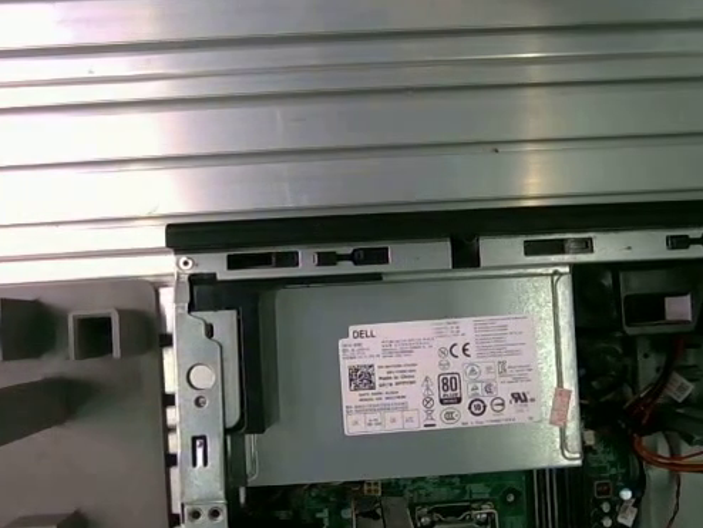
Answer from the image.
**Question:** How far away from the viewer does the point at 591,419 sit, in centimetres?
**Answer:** roughly 35.1 cm

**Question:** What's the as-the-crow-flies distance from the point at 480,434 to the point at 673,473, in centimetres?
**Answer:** roughly 20.9 cm

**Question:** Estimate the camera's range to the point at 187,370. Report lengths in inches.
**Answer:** roughly 7.9 in

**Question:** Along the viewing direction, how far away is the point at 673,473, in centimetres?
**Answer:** roughly 34.3 cm

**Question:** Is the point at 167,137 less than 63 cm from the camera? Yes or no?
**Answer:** yes

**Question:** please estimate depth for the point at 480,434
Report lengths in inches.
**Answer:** roughly 8.5 in

